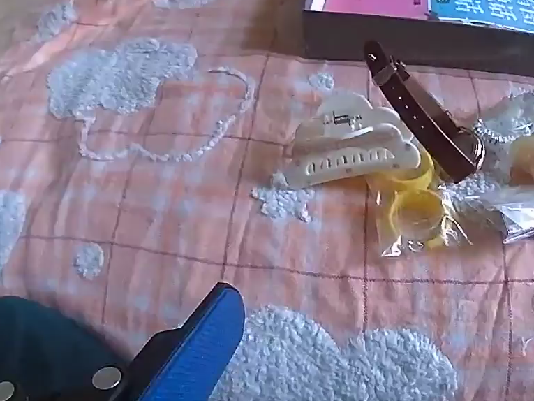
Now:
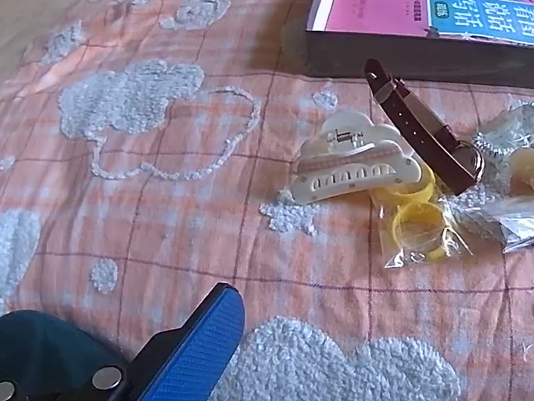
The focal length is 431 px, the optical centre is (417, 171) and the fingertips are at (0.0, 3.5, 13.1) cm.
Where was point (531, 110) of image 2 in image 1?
[533, 98]
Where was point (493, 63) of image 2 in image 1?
[494, 50]
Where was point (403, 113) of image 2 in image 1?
[403, 97]
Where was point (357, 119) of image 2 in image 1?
[355, 102]
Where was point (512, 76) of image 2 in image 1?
[513, 63]
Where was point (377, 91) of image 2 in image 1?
[377, 73]
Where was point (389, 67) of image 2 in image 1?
[389, 49]
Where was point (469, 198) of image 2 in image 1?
[468, 186]
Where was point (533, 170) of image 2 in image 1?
out of view
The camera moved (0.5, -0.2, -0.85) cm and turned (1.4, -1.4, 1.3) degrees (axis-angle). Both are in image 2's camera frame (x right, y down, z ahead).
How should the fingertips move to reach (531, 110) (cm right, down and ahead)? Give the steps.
Match in image 1: (533, 98)
Lens distortion: small
Corrected for the turn = (533, 98) rotated by (-1.4, 1.4, -1.3) degrees = (542, 106)
Shift in x = 542 - 531 = 11 px
Pixels from centre = 542 - 417 = 125 px
Depth = (focal length * move right - pixels from centre * move ahead) / shift = (431 * 0.5 - 125 * (-0.85)) / 11 = (215.5 - (-106.25)) / 11 = 321.75 / 11 = 29.2 cm
Right of the camera ≈ 8.0 cm
Down from the camera ≈ -4.3 cm
Offset = (right, down, depth) - fingertips = (8.0, -4.3, 29.2) - (0.0, 3.5, 13.1) = (8.0, -7.8, 16.1) cm
Between the fingers? no
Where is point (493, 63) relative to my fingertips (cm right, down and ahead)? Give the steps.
Match in image 1: (494, 50)
Lens distortion: small
Corrected for the turn = (494, 50) rotated by (-1.4, 1.4, -1.3) degrees = (502, 59)
Shift in x = 502 - 493 = 9 px, too small to triangulate
Estimated depth ≈ 31.7 cm
Right of the camera ≈ 5.8 cm
Down from the camera ≈ -8.2 cm
Offset = (right, down, depth) - fingertips = (5.8, -8.2, 31.7) - (0.0, 3.5, 13.1) = (5.8, -11.7, 18.6) cm
Between the fingers? no
